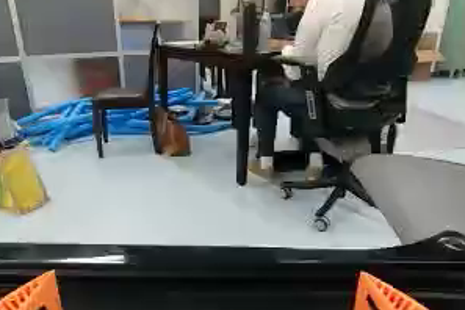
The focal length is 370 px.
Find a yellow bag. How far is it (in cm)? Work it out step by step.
Position in the image: (10, 183)
Edges: (9, 151), (9, 210)
Apparent size = 210 - 151 = 59 px
True size ~ 32.4 cm
Depth = focal length * true size / apparent size = 370 * 32.4 / 59 = 203.2 cm
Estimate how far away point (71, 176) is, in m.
2.547
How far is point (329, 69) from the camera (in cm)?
167.4
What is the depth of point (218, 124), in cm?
351.9
